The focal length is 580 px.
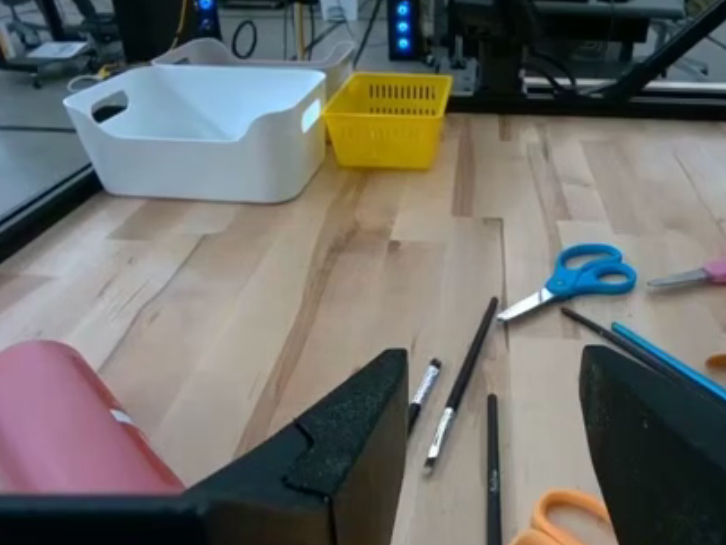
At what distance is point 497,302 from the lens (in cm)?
37.0

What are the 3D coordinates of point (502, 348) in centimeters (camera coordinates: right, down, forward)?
(8.3, 4.5, 33.6)

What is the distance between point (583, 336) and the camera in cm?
34.0

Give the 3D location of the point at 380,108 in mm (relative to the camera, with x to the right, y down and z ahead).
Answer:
(22, -188, 669)

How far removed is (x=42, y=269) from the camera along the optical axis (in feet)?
1.48

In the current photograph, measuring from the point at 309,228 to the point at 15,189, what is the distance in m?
2.75

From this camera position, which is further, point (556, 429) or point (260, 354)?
point (260, 354)

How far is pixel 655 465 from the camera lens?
7.2 centimetres

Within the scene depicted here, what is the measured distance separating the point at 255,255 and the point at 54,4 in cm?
475.2

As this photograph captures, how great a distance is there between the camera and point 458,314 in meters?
0.37

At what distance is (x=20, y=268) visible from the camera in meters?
0.45

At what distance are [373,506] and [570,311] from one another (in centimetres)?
30.9

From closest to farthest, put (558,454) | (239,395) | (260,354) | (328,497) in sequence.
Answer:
(328,497), (558,454), (239,395), (260,354)

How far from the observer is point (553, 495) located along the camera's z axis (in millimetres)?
243

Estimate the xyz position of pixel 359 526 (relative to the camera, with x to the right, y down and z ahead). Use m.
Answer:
(0.000, 0.030, 0.070)

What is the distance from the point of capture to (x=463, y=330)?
352 millimetres

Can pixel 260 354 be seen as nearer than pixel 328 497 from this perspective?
No

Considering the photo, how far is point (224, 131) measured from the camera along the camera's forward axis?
636mm

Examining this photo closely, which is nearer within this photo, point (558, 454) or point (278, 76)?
point (558, 454)

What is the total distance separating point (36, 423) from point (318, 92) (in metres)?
0.38

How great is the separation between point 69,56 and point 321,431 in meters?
4.56

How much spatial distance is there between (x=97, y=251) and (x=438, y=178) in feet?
0.95

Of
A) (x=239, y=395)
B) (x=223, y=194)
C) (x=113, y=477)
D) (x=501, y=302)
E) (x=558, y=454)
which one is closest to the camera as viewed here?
(x=113, y=477)
